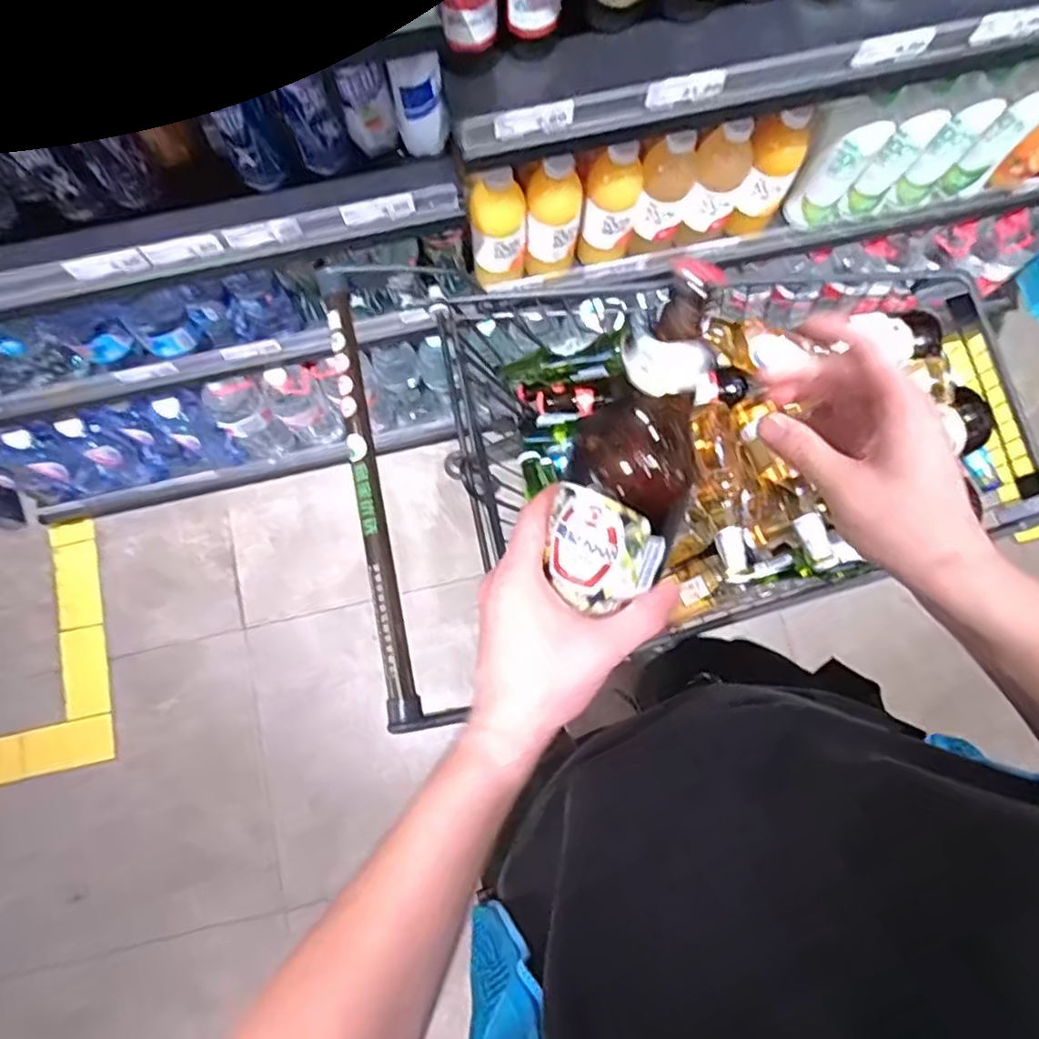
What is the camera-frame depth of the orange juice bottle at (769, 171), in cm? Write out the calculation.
Edges: (790, 110), (753, 234)
Physical size across the view ≈ 19.2 cm
Size in the image = √((790 − 753)² + (234 − 110)²) = 129 px
Focal length ≈ 690 px
Depth = focal length × physical size ÷ size in the image = 690 × 19.2 ÷ 129 = 102.7 cm
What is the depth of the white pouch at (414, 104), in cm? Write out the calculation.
Edges: (411, 55), (431, 157)
Physical size across the view ≈ 12.3 cm
Size in the image = √((431 − 411)² + (157 − 55)²) = 104 px
Depth = focal length × physical size ÷ size in the image = 690 × 12.3 ÷ 104 = 81.6 cm
